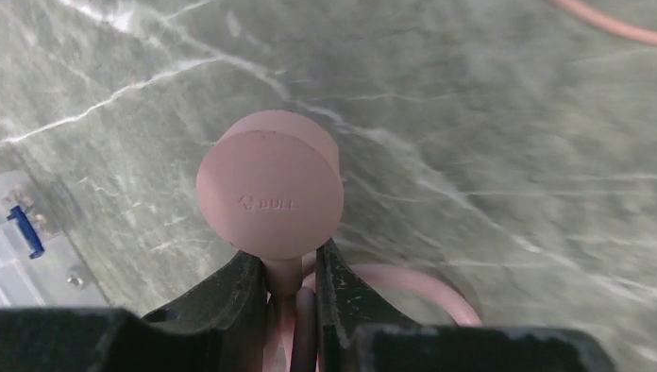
range to pixel (277, 129) - 8.6 centimeters
pixel (565, 119) vs pixel (508, 277) nearer - pixel (565, 119)
pixel (107, 97) z-depth - 18.6 centimeters
pixel (134, 216)–pixel (342, 24) distance - 14.4 centimeters
farther from camera (pixel (134, 216) vs pixel (433, 12)) - pixel (134, 216)
